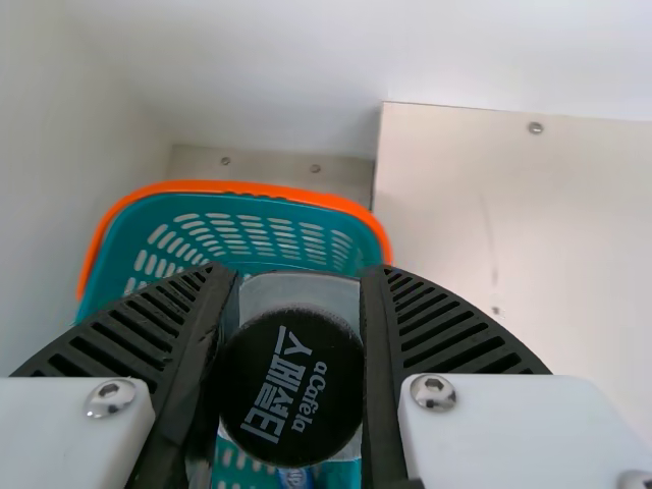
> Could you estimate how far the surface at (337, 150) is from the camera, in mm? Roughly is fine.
570 mm
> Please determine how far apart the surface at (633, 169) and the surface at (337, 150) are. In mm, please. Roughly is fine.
348 mm
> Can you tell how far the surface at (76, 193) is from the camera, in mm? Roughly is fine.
434 mm
